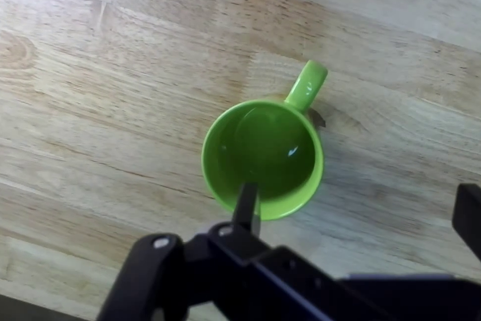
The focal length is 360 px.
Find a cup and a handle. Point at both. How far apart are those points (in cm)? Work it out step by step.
Cup: at (261, 150), depth ≈ 34.6 cm
Handle: at (312, 77), depth ≈ 25.6 cm
Difference across the image ≈ 6.6 cm
Depth difference = 34.6 - 25.6 = 9.0 cm
Straight-line distance = sqrt(difference across the image^2 + depth difference^2) = sqrt(6.6^2 + 9.0^2) = 11.2 cm
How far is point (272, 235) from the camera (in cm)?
36.5
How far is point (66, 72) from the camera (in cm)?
34.3
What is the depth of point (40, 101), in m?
0.350
